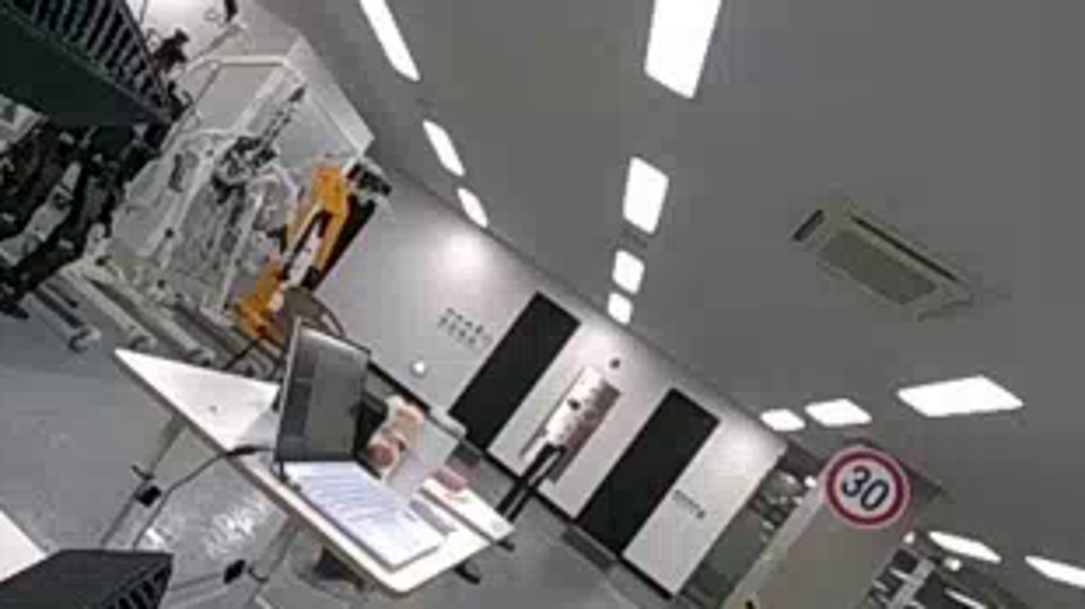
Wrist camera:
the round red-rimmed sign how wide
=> Roughly 1.5 feet.
